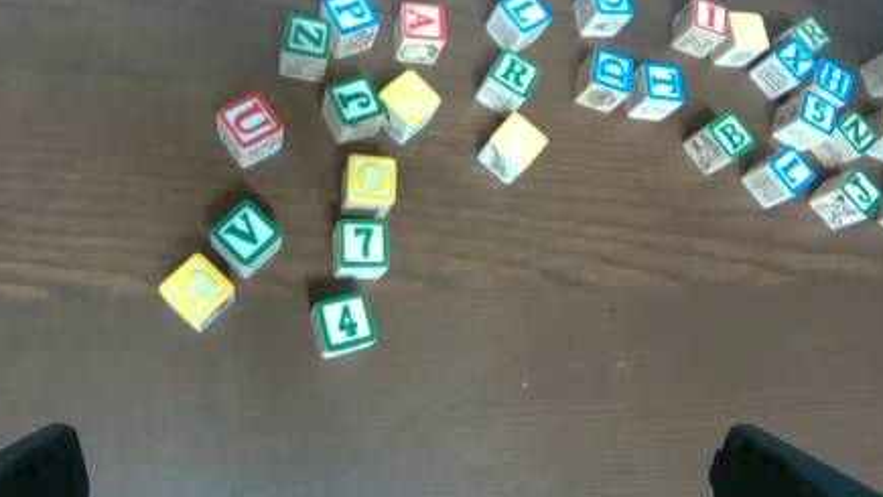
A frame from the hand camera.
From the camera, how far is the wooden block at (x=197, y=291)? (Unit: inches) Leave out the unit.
14.3
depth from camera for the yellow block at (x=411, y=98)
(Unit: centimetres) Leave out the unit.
42.6
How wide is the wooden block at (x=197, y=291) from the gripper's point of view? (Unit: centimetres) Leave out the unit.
3.4
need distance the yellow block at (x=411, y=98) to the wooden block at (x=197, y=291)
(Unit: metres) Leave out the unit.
0.179
